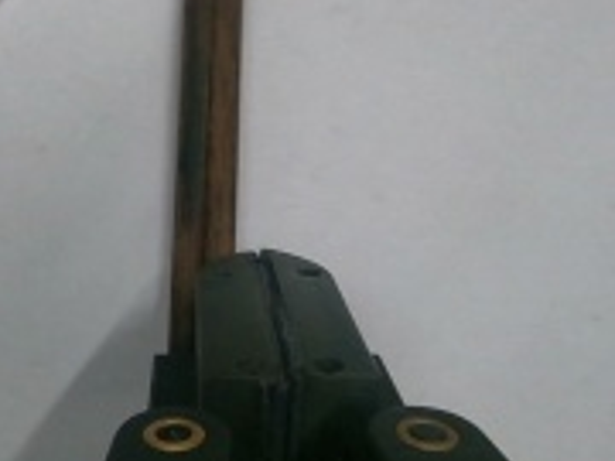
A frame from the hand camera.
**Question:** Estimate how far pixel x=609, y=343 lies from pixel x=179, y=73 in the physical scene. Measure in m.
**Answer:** It's about 0.083 metres.

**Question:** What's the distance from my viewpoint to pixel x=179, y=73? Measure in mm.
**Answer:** It's about 127 millimetres away.

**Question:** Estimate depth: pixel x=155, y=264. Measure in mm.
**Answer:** Close to 112 millimetres.

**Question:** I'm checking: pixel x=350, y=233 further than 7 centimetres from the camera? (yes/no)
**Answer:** yes

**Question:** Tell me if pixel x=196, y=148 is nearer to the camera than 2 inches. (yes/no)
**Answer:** no

